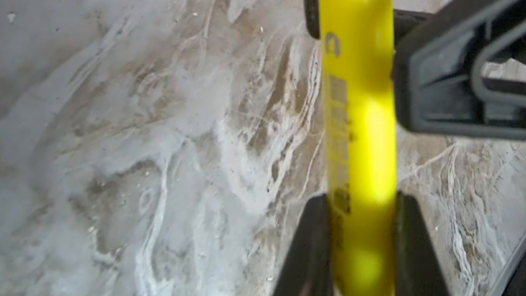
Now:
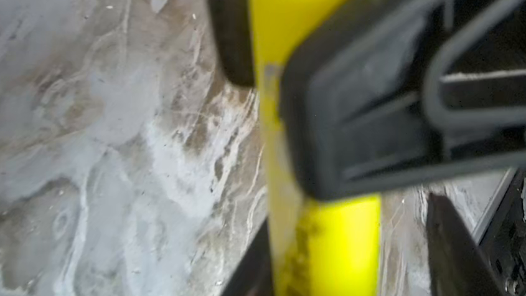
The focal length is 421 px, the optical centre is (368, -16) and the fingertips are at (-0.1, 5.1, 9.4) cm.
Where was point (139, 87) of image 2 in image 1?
[214, 87]
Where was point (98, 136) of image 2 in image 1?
[179, 127]
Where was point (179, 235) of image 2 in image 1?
[239, 228]
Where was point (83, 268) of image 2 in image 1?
[160, 245]
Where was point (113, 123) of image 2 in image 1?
[192, 116]
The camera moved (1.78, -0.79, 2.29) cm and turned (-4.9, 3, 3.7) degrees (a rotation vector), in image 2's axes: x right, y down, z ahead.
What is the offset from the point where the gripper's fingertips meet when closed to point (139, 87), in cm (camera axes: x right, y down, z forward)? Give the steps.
In image 1: (214, 87)
Lens distortion: small
With the camera's turn undone = (214, 87) rotated by (4.9, -3, -3.7) degrees = (197, 62)
Parallax in x = 197 - 139 = 58 px
Pixels from centre = 197 - 368 = -171 px
Depth = (focal length × move right - pixels from centre × move ahead) / parallax = (421 × 1.78 - (-171) × 2.29) / 58 = (749.38 - (-391.59)) / 58 = 1140.97 / 58 = 19.7 cm
Right of the camera ≈ -10.8 cm
Down from the camera ≈ 4.5 cm
From the fingertips = (right, down, depth) - fingertips = (-10.8, 4.5, 19.7) - (-0.1, 5.1, 9.4) = (-10.7, -0.6, 10.3) cm
If I closed now, would that point be between the fingertips? no
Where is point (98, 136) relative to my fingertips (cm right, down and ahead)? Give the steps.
In image 1: (179, 127)
Lens distortion: small
With the camera's turn undone = (179, 127) rotated by (4.9, -3, -3.7) degrees = (166, 103)
Parallax in x = 166 - 98 = 68 px
Pixels from centre = 166 - 368 = -202 px
Depth = (focal length × move right - pixels from centre × move ahead) / parallax = (421 × 1.78 - (-202) × 2.29) / 68 = (749.38 - (-462.58)) / 68 = 1211.96 / 68 = 17.8 cm
Right of the camera ≈ -11.4 cm
Down from the camera ≈ 6.0 cm
From the fingertips = (right, down, depth) - fingertips = (-11.4, 6.0, 17.8) - (-0.1, 5.1, 9.4) = (-11.3, 0.9, 8.4) cm
If I closed now, would that point be between the fingertips? no
